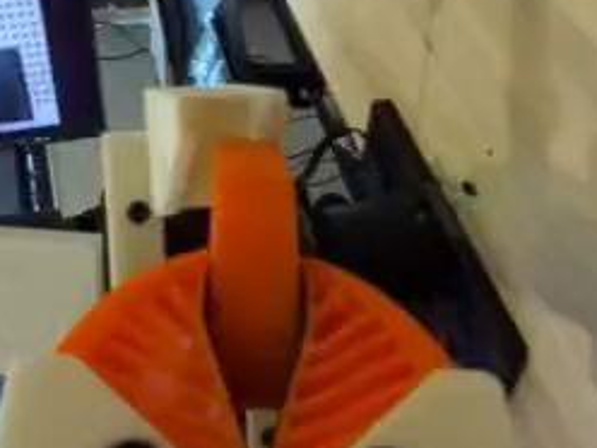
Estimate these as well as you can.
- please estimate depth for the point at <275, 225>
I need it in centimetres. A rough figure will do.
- 18 cm
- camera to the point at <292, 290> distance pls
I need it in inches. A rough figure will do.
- 7 in
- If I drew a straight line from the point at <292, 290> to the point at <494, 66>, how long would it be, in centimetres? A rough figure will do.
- 28 cm
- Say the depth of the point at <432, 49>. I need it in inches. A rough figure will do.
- 20 in
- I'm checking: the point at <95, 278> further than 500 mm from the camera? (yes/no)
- no
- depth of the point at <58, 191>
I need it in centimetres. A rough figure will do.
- 292 cm
